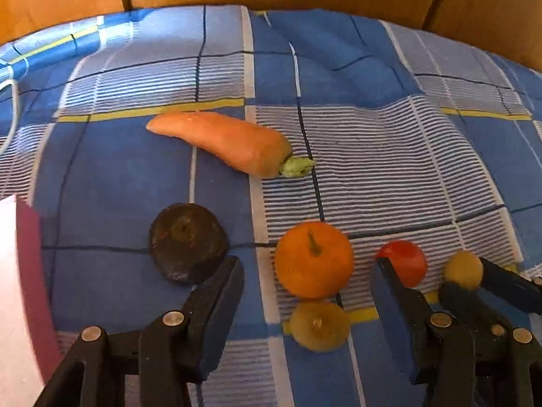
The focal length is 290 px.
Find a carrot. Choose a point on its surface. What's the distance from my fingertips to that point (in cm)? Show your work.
Where the fingertips would meet: pixel (305, 261), depth: about 13.1 cm
Carrot: pixel (226, 142), depth: about 16.7 cm
Forward = object depth - fingertip depth = 16.7 - 13.1 = 3.6 cm
Right of the fingertips: about -4.7 cm
Down from the fingertips: about -6.0 cm
Total distance = sqrt(forward^2 + right^2 + down^2) = sqrt(3.6^2 + (-4.7)^2 + (-6.0)^2) = 8.4 cm
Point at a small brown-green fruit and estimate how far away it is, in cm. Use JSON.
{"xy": [319, 325], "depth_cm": 12.0}
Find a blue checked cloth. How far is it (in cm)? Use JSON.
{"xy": [356, 150], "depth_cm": 20.3}
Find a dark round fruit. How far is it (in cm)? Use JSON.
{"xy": [188, 243], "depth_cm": 13.0}
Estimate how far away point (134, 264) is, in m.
0.135
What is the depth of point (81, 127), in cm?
17.1
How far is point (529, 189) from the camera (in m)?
0.215
